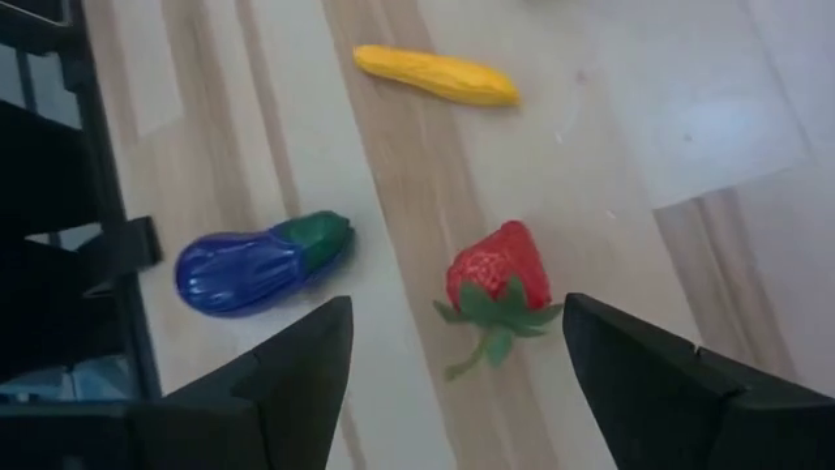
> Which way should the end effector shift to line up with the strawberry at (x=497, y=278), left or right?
Right
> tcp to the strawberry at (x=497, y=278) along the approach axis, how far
1.5 cm
